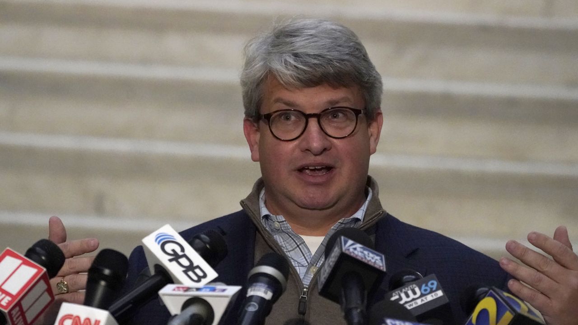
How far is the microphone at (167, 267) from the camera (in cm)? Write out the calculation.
Opposite edges: (107, 310), (227, 252)
Actual span parallel to the image plane ~ 16.2 cm
Span in the image = sqrt((227 - 107)**2 + (310 - 252)**2) = 133 px
Focal length ~ 5690 px
Distance from the camera = focal length * actual span / span in the image = 5690 * 16.2 / 133 = 693.1 cm
